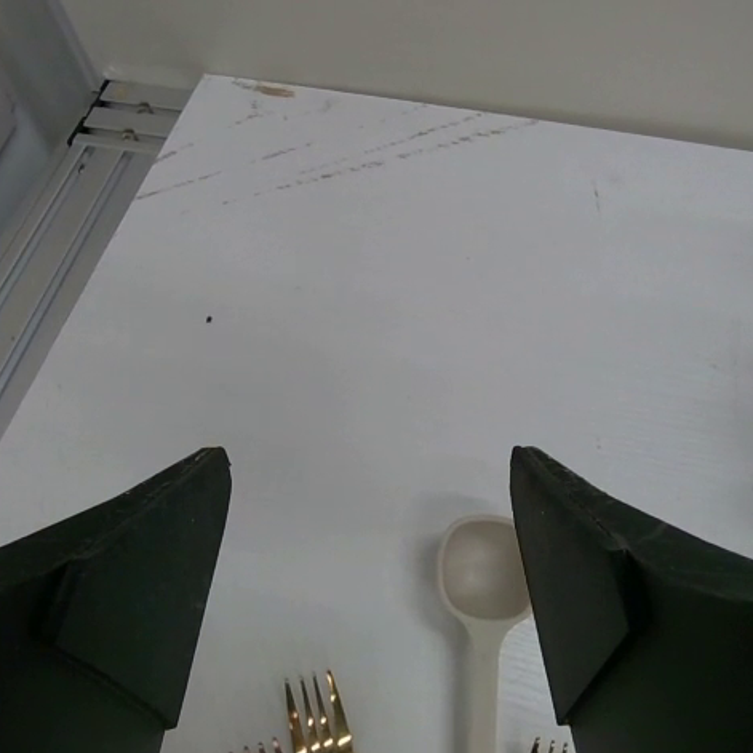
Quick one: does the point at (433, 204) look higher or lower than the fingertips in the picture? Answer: In the picture, the point at (433, 204) appears higher than the fingertips.
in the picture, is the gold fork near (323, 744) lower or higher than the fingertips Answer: The gold fork near (323, 744) is lower in the picture.
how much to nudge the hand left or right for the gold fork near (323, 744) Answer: For the gold fork near (323, 744): 2.1 cm left.
